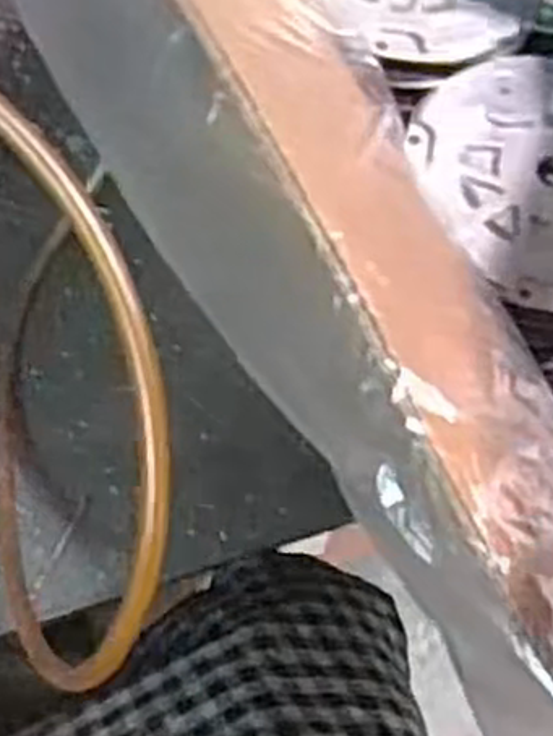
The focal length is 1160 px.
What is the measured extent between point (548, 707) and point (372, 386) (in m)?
0.116

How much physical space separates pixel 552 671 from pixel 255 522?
337 mm

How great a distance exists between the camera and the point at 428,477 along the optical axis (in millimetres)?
382

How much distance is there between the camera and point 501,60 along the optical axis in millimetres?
590

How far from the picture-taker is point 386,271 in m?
0.418

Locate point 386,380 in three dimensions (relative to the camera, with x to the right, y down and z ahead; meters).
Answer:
(0.036, 0.004, 0.390)

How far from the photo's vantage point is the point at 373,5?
0.584 metres

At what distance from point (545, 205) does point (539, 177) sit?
1.6cm

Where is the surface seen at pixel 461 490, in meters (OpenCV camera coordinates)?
(0.059, 0.040, 0.378)

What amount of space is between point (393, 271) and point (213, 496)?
0.292 meters

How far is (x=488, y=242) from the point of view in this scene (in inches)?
21.43

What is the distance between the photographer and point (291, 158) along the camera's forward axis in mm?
414

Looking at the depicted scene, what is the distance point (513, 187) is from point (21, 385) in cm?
31.3

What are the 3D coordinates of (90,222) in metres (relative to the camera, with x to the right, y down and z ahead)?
(-0.066, -0.051, 0.411)

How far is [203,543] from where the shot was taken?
67.9 cm

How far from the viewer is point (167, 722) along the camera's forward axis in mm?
644

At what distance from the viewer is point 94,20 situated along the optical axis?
0.461 metres
